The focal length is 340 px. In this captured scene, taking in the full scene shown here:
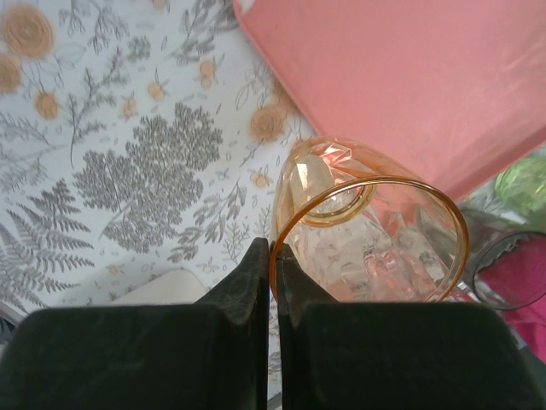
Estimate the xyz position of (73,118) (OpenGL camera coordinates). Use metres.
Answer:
(-0.169, 0.075, -0.285)

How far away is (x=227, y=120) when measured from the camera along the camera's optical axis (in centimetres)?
29.2

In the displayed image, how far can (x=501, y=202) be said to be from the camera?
0.328 meters

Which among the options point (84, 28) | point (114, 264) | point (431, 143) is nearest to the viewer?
point (84, 28)

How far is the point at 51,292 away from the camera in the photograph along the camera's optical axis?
0.342 meters

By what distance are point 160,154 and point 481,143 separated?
29.3cm

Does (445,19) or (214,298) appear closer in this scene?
(214,298)

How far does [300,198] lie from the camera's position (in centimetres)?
15.0

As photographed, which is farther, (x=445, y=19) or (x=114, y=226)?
(x=114, y=226)

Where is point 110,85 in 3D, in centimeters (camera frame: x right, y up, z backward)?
(-13.4, 10.0, -27.8)

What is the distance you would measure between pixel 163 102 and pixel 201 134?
0.135 feet

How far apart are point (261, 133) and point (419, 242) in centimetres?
17.0

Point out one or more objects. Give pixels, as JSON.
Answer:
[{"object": "amber see-through tumbler", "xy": [375, 248]}]

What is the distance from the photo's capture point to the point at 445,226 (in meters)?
0.162

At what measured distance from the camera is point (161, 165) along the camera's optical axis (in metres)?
0.303

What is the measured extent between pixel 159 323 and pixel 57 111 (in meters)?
0.317

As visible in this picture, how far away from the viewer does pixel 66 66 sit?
0.271 metres

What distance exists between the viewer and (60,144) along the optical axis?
0.959ft
